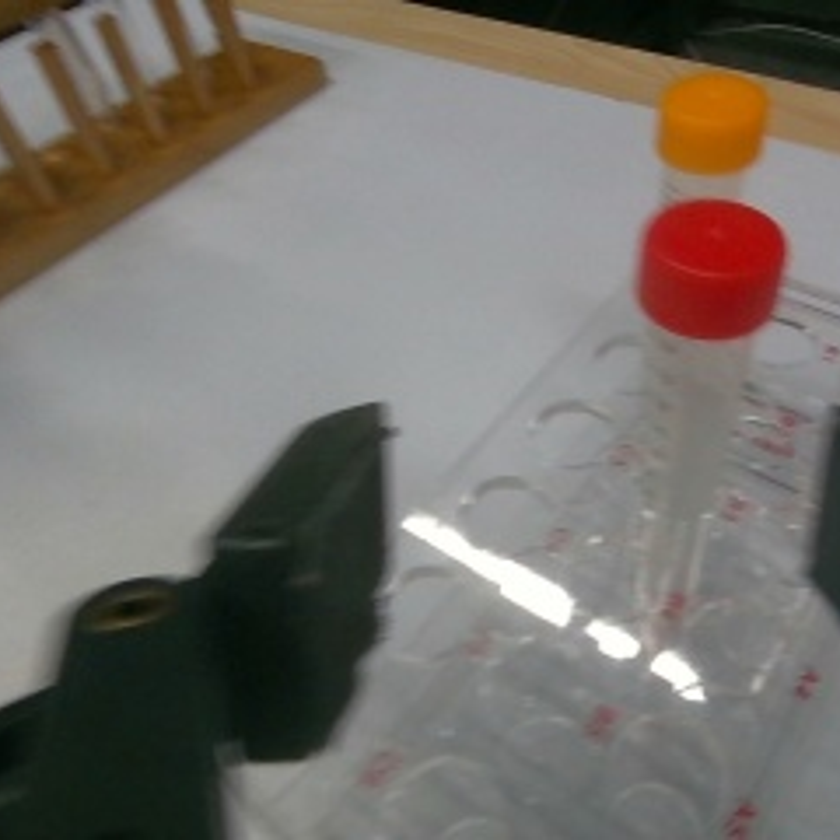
How far should the jaws open to grab the cap at pixel (712,243)? Use a full sentence.
The span of the cap at pixel (712,243) from edge to edge is 1.9 cm.

Where along the depth axis is the cap at pixel (712,243), counting from the camera? Use a full sentence.
Measured from the camera, the cap at pixel (712,243) is 10.5 cm away.

